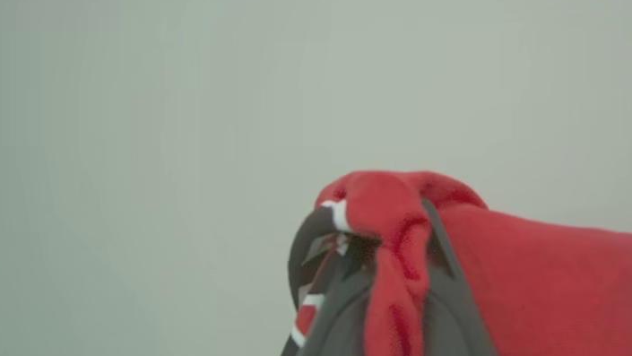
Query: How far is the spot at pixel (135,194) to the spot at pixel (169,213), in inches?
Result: 2.0 inches
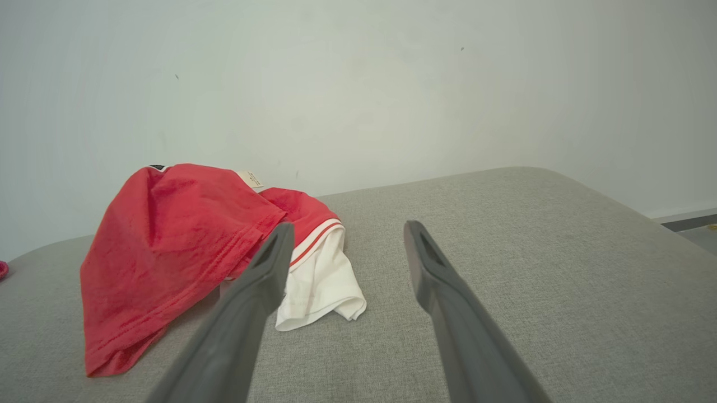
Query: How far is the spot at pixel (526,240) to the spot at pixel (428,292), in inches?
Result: 10.3 inches
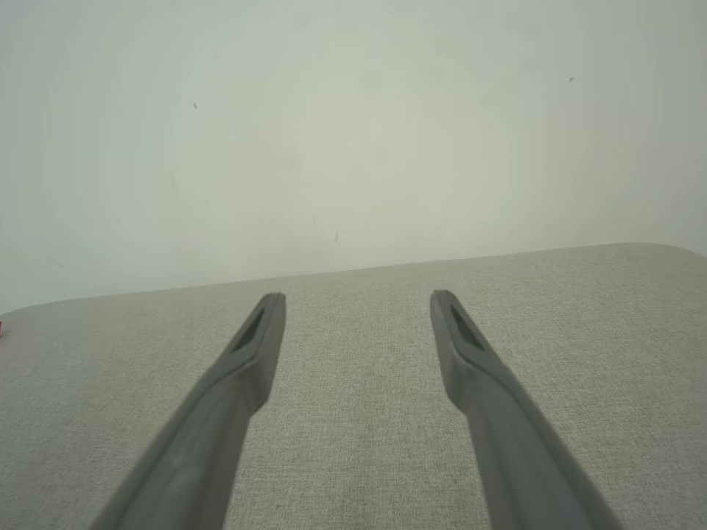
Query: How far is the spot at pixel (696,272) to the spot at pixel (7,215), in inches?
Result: 44.4 inches
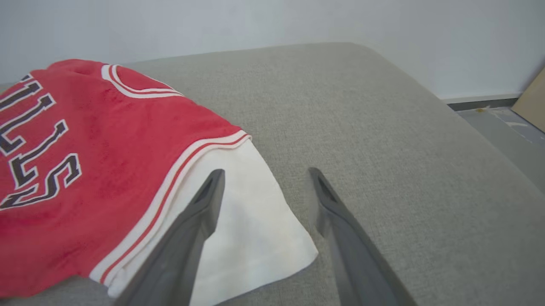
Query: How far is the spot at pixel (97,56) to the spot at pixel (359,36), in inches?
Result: 27.8 inches
